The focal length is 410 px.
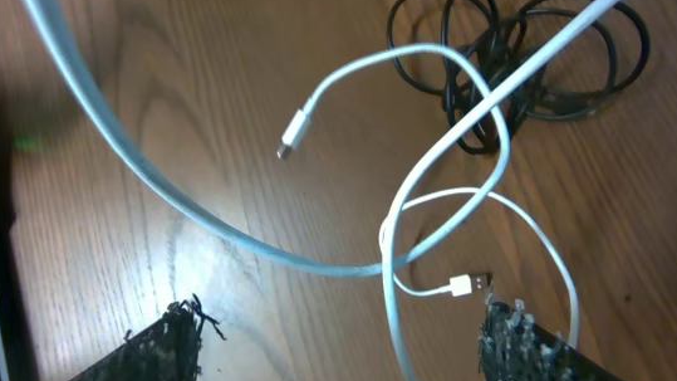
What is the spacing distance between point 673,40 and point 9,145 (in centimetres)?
57.6

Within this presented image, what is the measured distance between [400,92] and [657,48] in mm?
201

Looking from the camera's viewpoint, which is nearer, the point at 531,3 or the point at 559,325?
the point at 559,325

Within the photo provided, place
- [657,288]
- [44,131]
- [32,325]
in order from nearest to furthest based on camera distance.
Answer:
1. [657,288]
2. [32,325]
3. [44,131]

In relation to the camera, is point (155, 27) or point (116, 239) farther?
point (155, 27)

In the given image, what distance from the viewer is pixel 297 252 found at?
1.050 ft

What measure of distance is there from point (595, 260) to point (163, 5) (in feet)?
1.398

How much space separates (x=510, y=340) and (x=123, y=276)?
13.16 inches

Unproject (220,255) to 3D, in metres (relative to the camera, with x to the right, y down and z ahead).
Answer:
(-0.095, 0.053, 0.327)

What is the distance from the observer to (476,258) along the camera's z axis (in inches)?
11.96

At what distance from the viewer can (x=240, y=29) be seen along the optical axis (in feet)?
1.205

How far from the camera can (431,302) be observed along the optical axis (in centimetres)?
30.1

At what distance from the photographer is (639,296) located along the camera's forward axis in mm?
287

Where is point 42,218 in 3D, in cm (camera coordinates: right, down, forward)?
(-26.3, 2.5, 35.2)

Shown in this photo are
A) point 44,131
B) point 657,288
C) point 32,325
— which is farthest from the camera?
point 44,131

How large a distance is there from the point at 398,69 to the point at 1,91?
37.8cm

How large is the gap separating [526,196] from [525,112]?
6.6 centimetres

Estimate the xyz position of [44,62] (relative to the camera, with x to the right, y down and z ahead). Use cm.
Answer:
(-28.4, -12.4, 38.6)

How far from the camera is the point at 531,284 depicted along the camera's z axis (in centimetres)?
29.6

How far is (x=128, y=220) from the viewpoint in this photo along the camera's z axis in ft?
1.122

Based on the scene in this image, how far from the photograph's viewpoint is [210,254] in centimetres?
32.8

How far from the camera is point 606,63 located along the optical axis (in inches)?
12.74

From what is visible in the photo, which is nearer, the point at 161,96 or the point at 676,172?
the point at 676,172
